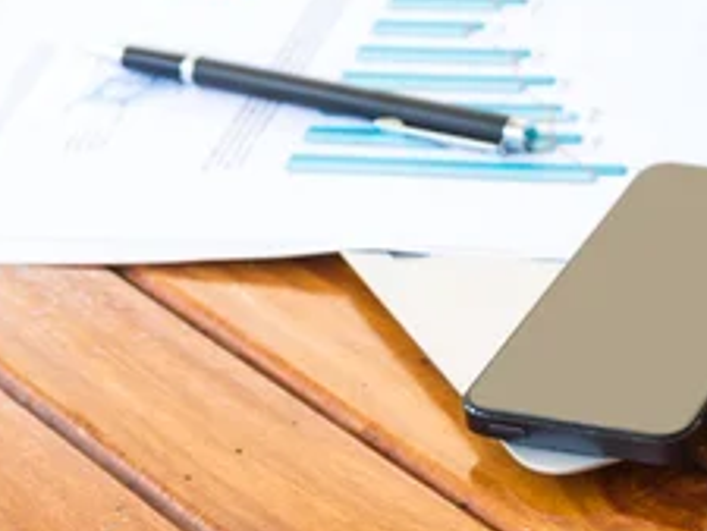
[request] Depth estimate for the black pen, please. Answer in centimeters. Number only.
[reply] 99.8
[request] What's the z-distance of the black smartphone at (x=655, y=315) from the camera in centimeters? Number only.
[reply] 89.1
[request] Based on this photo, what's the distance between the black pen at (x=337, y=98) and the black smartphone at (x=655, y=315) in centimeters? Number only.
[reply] 15.4
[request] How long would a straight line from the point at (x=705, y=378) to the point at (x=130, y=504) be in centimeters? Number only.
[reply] 14.5
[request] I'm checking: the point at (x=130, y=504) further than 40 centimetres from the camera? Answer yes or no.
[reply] yes
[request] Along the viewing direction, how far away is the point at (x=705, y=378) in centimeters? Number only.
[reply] 86.5
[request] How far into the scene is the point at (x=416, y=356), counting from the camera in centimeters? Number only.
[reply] 90.9
